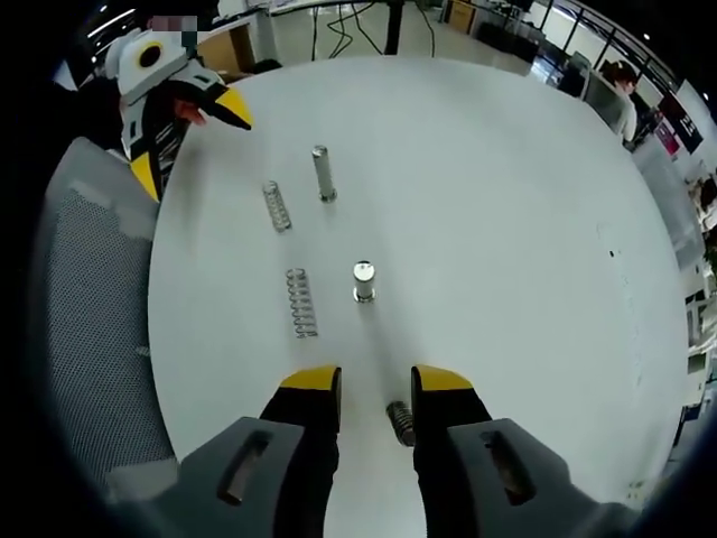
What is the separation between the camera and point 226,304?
0.174m

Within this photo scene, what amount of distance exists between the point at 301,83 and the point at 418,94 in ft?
0.615

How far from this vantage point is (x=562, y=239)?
207 mm

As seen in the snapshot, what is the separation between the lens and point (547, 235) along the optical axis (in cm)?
20.7

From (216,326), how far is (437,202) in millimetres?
228

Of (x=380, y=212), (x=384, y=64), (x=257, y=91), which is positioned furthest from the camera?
(x=384, y=64)

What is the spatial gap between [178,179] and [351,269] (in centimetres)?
26.5

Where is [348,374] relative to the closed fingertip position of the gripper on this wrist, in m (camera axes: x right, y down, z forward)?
(-0.018, 0.018, 0.034)

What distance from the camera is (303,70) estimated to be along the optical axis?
313mm

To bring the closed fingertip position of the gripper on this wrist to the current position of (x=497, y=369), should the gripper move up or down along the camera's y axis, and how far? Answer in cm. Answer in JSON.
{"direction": "down", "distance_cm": 2.3}

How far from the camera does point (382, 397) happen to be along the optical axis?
0.506ft

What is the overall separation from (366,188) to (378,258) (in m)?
0.071

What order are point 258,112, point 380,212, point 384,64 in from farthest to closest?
point 384,64, point 258,112, point 380,212

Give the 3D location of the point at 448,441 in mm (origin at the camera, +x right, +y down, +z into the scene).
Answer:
(22, 48, 49)

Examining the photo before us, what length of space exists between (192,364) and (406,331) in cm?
18.9

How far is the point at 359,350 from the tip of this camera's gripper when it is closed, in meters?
0.042

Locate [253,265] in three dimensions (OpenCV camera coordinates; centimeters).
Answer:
(-9.7, -0.1, 18.6)

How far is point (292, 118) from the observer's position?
255mm

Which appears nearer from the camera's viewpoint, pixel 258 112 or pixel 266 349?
pixel 266 349

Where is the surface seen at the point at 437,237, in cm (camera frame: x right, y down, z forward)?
(6.1, -2.5, 19.9)

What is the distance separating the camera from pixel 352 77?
29.8 cm

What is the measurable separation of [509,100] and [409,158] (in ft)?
1.019

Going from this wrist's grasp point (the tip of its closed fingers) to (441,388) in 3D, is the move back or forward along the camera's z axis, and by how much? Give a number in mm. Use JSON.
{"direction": "back", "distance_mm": 47}

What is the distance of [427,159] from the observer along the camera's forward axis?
9.12 inches

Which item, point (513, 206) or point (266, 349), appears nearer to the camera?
point (266, 349)

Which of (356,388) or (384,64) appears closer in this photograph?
(356,388)

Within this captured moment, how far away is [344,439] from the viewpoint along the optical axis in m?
0.141
